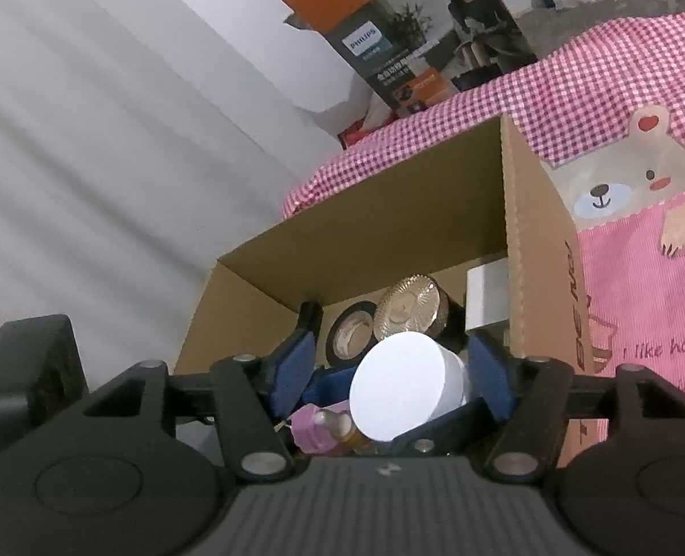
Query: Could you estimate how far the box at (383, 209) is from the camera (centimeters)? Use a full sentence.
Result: From the viewpoint of this photo, the box at (383, 209) is 30.0 cm away.
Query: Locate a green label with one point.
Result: There isn't a green label in this view.
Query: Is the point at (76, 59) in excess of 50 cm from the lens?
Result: yes
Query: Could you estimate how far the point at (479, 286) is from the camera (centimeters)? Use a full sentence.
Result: The point at (479, 286) has a depth from the camera of 26.8 cm.
